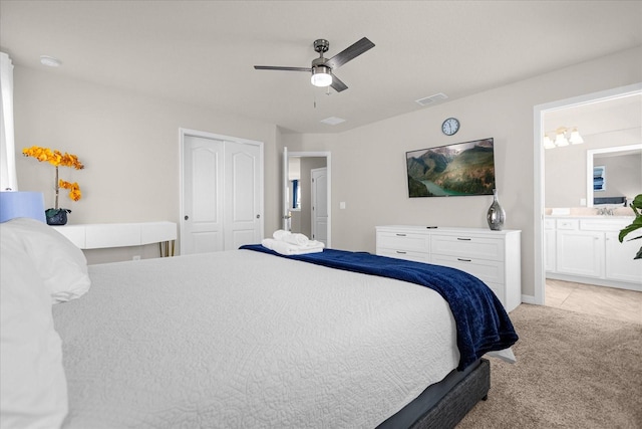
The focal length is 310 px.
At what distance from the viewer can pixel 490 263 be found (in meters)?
3.23

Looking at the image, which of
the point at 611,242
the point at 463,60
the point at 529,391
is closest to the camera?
the point at 529,391

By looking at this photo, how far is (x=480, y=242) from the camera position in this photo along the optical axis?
3299 millimetres

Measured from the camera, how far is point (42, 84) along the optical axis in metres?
3.14

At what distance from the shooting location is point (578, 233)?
4254 mm

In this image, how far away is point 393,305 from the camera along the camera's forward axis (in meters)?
1.18

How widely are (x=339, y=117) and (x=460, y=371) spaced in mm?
3961

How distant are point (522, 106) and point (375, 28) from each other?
2129 millimetres

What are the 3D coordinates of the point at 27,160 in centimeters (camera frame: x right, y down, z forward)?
(-295, -54, 308)

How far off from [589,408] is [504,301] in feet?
5.05

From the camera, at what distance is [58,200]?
3244 mm

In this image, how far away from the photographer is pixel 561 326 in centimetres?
273

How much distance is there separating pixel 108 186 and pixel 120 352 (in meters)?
3.40

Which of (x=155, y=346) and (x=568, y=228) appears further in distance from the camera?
(x=568, y=228)

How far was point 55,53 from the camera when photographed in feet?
9.12

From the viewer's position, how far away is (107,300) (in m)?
1.22

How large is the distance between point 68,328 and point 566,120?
6.24m

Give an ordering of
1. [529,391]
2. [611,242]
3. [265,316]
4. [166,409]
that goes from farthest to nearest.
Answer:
[611,242] > [529,391] > [265,316] > [166,409]

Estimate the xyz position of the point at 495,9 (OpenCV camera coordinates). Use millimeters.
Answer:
(1258, -1479, 2211)

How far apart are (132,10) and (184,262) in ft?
6.02

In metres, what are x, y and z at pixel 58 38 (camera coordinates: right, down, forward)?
(-2.17, -1.45, 2.53)

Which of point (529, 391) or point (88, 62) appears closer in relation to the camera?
point (529, 391)

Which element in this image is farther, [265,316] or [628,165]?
[628,165]
